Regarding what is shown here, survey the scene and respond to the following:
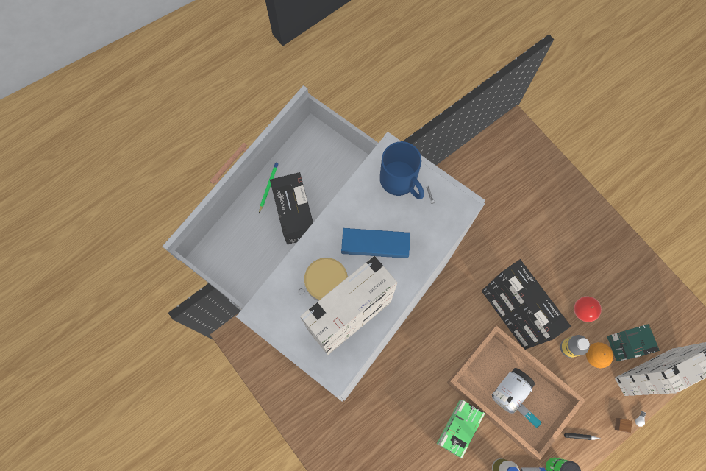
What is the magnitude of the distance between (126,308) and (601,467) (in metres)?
2.121

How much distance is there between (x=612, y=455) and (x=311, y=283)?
198.4 centimetres

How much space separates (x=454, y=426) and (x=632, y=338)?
52.5cm

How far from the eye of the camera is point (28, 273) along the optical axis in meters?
2.827

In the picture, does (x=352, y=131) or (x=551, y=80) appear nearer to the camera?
(x=352, y=131)

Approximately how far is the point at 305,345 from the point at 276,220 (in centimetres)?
31.7

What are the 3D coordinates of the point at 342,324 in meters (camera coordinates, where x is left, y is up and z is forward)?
(0.017, -0.145, 1.032)

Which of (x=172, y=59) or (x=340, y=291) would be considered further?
(x=172, y=59)

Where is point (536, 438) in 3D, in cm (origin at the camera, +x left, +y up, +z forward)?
(-50.1, -55.5, 173.0)

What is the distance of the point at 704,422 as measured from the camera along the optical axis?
2655 mm

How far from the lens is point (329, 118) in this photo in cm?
143.0

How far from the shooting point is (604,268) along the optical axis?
6.099ft

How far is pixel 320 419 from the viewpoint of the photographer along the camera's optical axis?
5.733 ft

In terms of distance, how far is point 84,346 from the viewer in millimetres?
2741

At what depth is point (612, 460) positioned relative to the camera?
261.5 centimetres

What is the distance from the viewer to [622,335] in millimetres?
1707

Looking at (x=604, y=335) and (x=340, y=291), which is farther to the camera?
(x=604, y=335)

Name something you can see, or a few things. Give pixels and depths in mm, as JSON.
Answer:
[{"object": "can", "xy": [323, 277], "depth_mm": 1229}, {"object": "battery", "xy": [529, 416], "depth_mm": 1726}]
